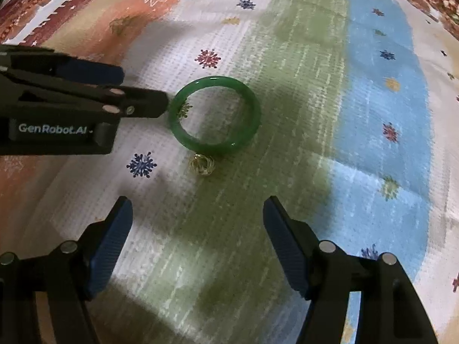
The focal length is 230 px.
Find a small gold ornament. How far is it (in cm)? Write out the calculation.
Location: (202, 164)
Edge pixels: (189, 160), (214, 169)
Span in pixels = sqrt((214 - 189)^2 + (169 - 160)^2) = 27 px
True span: about 2.0 cm
Depth = focal length * true span / span in pixels = 230 * 2.0 / 27 = 17.0 cm
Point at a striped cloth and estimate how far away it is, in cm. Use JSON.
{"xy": [313, 57], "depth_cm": 20.6}
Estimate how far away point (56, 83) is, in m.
0.089
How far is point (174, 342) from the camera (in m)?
0.115
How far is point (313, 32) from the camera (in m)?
0.223
